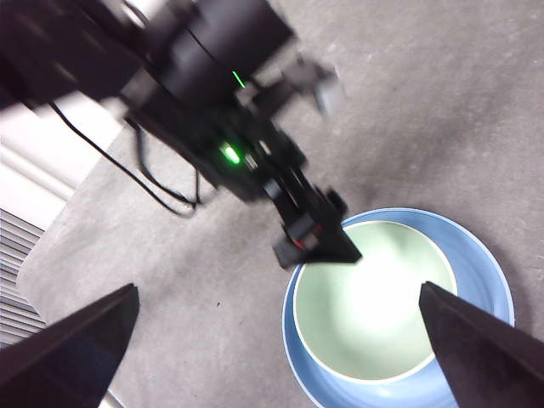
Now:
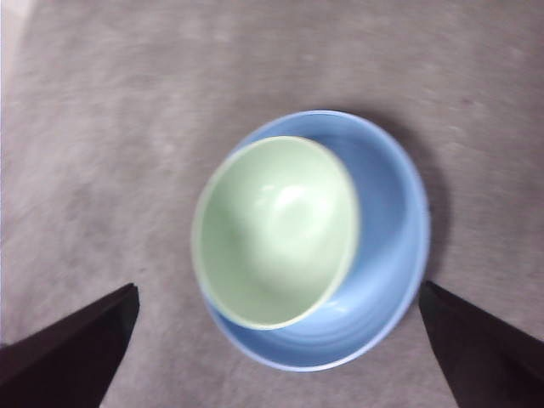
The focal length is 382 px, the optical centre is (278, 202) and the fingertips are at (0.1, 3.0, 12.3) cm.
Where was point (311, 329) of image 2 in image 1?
[361, 396]
